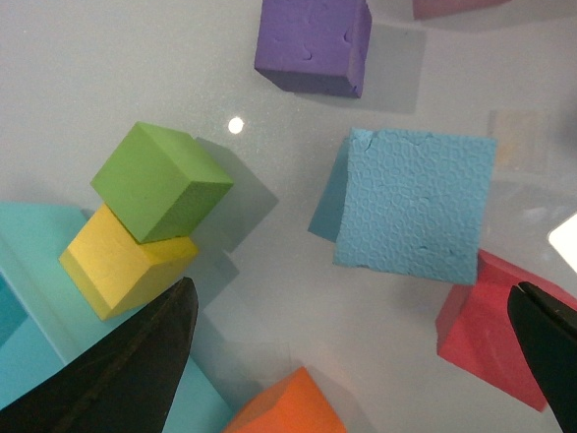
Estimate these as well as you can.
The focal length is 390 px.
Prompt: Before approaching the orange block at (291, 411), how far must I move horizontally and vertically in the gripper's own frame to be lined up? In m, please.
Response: Left: 0.023 m, down: 0.167 m.

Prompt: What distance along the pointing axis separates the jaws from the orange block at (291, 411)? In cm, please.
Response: 7.5 cm.

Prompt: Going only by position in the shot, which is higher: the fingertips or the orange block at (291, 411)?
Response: The fingertips.

